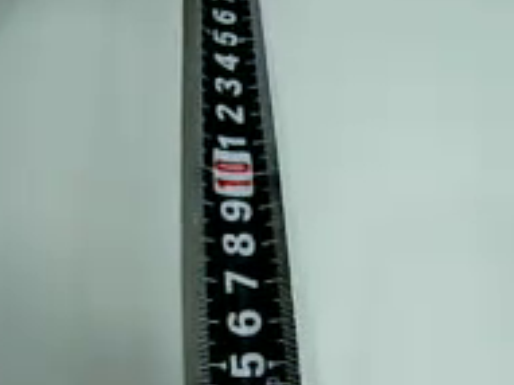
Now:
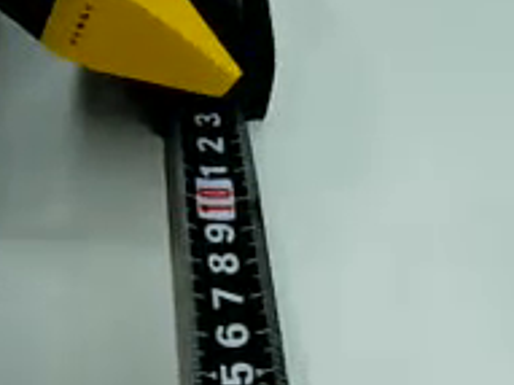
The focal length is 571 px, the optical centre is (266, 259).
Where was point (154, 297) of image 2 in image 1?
[160, 18]
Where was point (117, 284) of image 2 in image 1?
[131, 9]
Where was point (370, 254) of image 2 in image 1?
[338, 2]
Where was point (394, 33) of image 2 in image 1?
out of view
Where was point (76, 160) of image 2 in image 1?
out of view
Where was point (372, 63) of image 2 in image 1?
out of view
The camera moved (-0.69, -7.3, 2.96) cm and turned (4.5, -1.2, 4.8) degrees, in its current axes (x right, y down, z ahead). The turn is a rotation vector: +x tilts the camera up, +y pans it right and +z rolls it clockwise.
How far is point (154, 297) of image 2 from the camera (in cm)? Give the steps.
Same point in image 1: (160, 18)
Lens distortion: too large to triangulate
Estimated depth ≈ 15.1 cm
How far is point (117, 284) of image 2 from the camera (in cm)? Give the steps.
Same point in image 1: (131, 9)
Lens distortion: too large to triangulate
Estimated depth ≈ 15.3 cm
